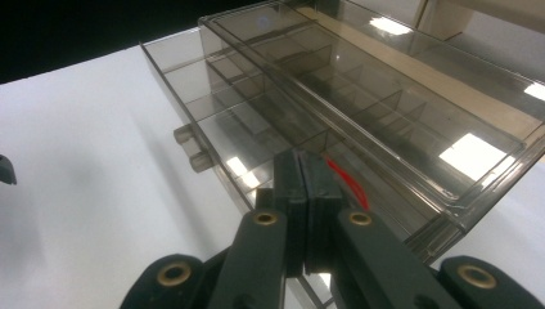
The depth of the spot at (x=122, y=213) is 233 mm.
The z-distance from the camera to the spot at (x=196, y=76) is 257 mm.
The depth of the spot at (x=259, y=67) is 196 mm.
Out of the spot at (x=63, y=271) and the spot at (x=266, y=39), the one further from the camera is the spot at (x=266, y=39).
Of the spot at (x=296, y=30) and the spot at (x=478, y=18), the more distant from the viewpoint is the spot at (x=478, y=18).
